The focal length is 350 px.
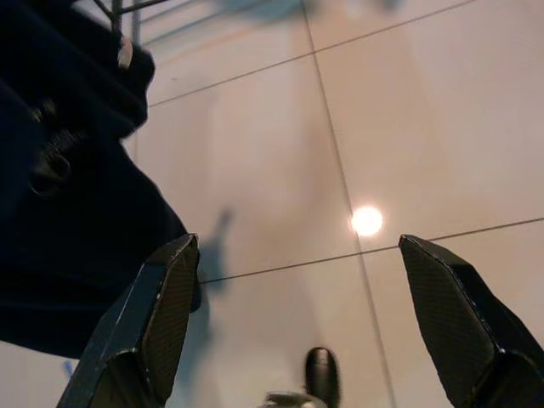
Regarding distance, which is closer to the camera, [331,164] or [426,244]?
[426,244]

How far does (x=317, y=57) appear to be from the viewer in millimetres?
923

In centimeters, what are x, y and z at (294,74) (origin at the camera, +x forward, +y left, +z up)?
(92.3, -5.8, 33.4)

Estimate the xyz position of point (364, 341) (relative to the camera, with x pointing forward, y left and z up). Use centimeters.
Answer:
(66.7, -17.7, -27.7)

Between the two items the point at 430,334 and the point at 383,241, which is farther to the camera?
the point at 383,241

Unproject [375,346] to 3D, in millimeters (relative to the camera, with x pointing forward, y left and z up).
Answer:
(658, -196, -283)

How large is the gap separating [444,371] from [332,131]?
803 mm

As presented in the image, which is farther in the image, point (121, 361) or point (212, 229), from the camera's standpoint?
point (212, 229)

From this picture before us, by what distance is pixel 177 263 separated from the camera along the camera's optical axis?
90 mm

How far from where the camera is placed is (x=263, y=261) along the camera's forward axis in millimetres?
802

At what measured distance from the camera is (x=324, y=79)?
2.962ft

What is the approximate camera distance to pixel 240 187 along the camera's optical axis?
2.857 feet

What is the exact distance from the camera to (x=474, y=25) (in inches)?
33.87

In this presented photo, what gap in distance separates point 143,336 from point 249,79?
954mm

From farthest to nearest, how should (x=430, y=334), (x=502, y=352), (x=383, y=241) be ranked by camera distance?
(x=383, y=241), (x=430, y=334), (x=502, y=352)

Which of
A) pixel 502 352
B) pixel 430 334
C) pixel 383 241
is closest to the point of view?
pixel 502 352

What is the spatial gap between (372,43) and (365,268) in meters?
0.582

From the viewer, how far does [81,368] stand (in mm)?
66

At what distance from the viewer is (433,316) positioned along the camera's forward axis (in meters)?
0.091

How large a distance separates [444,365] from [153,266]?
7.7cm

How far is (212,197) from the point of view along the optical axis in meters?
0.881

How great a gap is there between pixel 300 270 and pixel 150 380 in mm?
711
